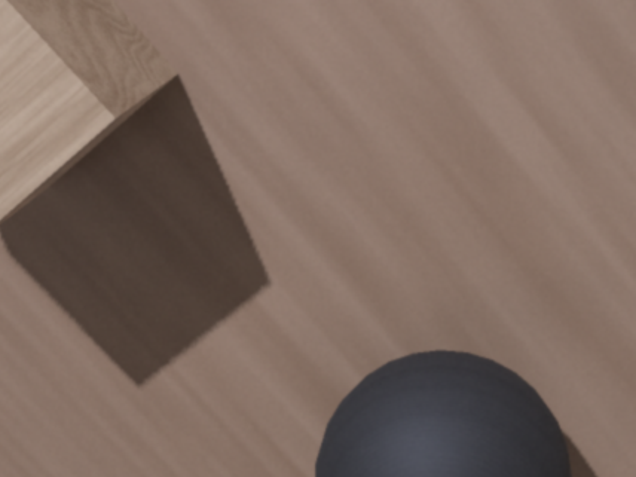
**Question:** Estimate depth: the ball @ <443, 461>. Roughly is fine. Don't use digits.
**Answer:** fifteen centimetres

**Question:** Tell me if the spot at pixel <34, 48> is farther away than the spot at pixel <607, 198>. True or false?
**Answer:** false

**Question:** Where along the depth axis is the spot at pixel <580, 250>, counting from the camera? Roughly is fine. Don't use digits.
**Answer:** eighteen centimetres

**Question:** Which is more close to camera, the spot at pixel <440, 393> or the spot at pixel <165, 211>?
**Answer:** the spot at pixel <440, 393>

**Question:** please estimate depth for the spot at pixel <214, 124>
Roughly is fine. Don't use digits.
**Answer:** eighteen centimetres

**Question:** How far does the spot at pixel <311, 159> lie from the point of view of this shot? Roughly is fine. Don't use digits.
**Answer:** eighteen centimetres

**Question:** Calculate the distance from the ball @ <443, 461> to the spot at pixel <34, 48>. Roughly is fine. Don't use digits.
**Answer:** eight centimetres

